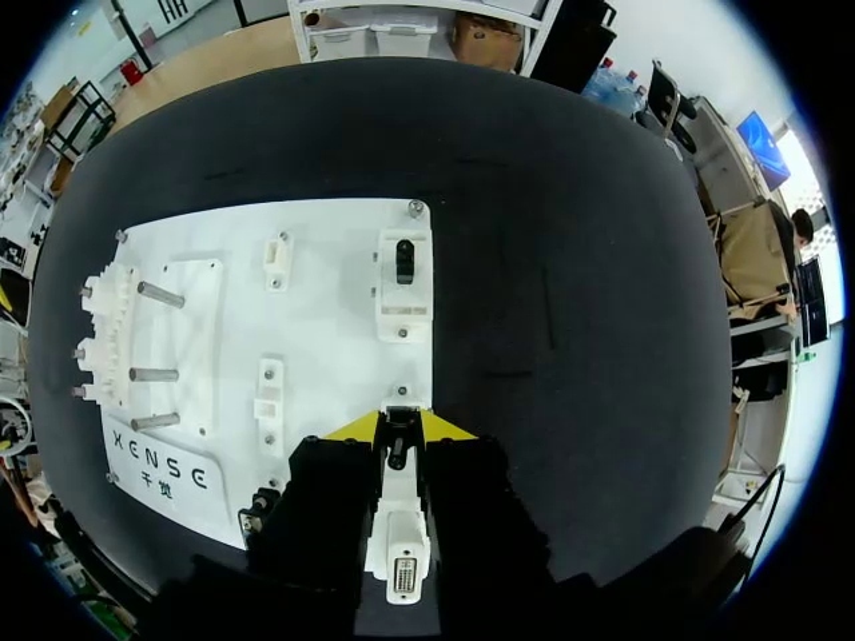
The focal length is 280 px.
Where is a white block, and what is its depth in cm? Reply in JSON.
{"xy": [404, 305], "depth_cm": 14.1}
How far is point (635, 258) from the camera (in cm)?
19.1
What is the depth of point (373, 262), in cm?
16.6
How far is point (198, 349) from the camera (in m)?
0.144
